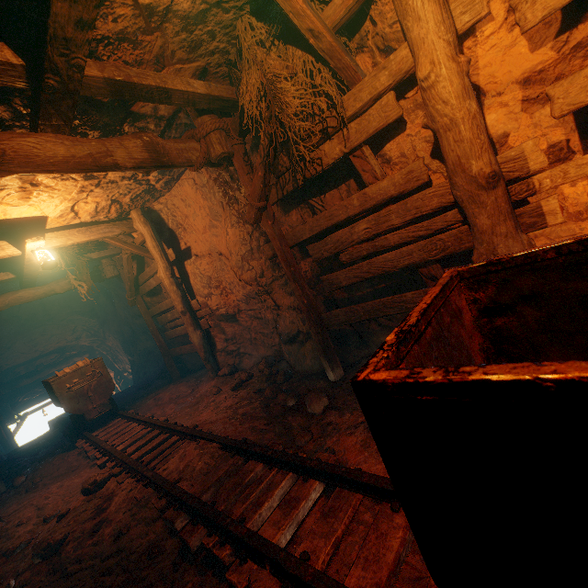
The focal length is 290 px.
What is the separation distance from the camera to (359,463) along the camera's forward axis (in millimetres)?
2553

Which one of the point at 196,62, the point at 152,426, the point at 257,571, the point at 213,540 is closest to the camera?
the point at 257,571

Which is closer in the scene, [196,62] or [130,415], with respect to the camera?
[196,62]

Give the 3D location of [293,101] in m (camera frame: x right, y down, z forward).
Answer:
(0.00, -1.99, 3.04)

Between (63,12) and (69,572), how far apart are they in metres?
4.78

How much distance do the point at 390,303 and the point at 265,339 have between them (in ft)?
11.8

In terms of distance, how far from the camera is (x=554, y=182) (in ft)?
7.94

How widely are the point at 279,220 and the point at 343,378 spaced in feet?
8.97

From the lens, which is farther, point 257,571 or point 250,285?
point 250,285

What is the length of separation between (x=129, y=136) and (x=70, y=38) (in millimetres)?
1210

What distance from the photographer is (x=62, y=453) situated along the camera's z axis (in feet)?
21.2

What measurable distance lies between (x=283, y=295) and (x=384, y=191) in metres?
2.80

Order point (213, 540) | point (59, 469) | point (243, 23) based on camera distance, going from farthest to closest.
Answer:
point (59, 469) → point (243, 23) → point (213, 540)

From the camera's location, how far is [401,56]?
2.76 m

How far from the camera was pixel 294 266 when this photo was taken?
441cm

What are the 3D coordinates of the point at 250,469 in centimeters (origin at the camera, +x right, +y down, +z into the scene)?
(-45, 179, 301)

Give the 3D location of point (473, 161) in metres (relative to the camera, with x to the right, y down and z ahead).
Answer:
(1.51, -1.11, 2.47)

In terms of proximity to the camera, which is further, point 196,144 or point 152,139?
point 196,144

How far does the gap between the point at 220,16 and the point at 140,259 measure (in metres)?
6.86

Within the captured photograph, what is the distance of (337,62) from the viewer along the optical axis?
3.01 metres

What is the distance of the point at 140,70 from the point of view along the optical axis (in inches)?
116

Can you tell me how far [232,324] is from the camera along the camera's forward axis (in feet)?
23.1

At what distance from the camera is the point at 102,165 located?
3141 mm
